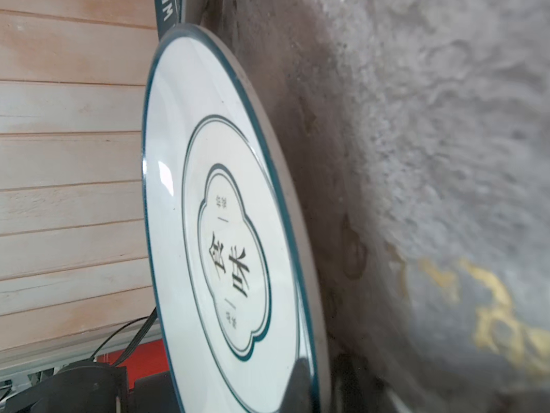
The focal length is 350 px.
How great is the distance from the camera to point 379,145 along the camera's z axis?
76 mm

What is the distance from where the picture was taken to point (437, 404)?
6.9 centimetres

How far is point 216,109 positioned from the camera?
139 mm

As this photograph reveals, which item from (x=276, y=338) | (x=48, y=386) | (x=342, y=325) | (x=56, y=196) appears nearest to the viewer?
(x=342, y=325)

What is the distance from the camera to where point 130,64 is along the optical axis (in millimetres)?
469

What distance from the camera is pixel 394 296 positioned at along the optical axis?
0.08 meters

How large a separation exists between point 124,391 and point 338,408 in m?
0.31

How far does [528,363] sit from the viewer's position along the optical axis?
0.161 ft

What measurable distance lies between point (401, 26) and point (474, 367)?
0.201ft

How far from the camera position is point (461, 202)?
57 mm

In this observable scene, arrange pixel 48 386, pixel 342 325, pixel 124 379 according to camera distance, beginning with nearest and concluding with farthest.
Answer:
pixel 342 325
pixel 48 386
pixel 124 379

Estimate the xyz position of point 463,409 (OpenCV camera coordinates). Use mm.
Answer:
(35, 35, 62)

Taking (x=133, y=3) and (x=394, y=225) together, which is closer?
(x=394, y=225)

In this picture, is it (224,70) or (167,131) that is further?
(167,131)

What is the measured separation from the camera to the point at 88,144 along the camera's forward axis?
50.8 cm

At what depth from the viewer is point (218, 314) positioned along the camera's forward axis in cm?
18.3

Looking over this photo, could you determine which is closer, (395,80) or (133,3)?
(395,80)

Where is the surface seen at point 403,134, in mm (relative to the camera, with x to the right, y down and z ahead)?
(27, -14, 68)

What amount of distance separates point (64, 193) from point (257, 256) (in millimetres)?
496

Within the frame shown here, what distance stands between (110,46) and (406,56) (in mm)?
477

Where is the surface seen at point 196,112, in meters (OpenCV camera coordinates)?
(-0.034, -0.040, 0.158)

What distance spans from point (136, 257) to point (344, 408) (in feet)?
2.01

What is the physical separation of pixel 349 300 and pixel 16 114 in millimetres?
513
